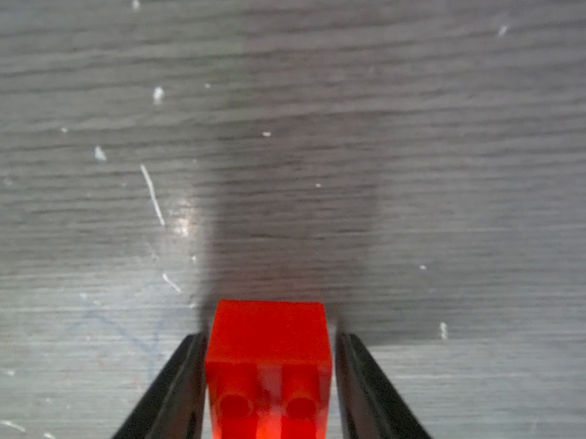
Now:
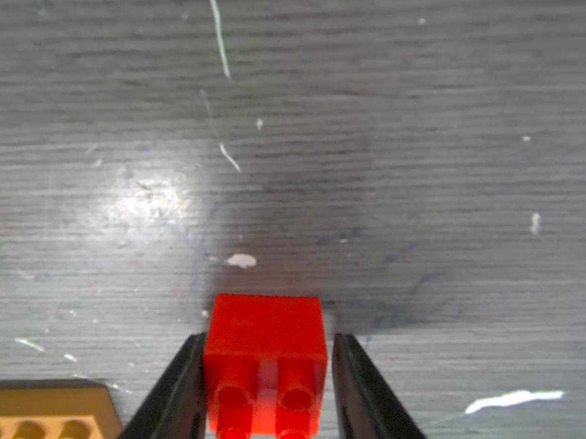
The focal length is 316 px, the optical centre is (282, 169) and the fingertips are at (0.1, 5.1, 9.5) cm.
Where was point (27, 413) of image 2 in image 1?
out of view
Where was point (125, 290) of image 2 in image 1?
[93, 383]
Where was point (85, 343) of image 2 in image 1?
[61, 424]
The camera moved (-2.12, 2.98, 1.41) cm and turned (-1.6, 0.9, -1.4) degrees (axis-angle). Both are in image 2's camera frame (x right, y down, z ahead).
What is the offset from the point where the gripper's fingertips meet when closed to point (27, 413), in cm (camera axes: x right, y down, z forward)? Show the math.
In image 1: out of view, so can't triangulate
Estimated depth ≈ 10.5 cm
Right of the camera ≈ -8.5 cm
Down from the camera ≈ 7.6 cm
Offset = (right, down, depth) - fingertips = (-8.5, 7.6, 10.5) - (0.1, 5.1, 9.5) = (-8.6, 2.5, 1.0) cm
Is that point where the fingertips would close? no
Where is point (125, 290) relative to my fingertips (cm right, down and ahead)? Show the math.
In image 1: (93, 383)
Lens distortion: small, but non-square pixels can throw off triangulation
Estimated depth ≈ 9.3 cm
Right of the camera ≈ -4.6 cm
Down from the camera ≈ 3.3 cm
Offset = (right, down, depth) - fingertips = (-4.6, 3.3, 9.3) - (0.1, 5.1, 9.5) = (-4.7, -1.8, -0.2) cm
Is that point where the fingertips would close? maybe
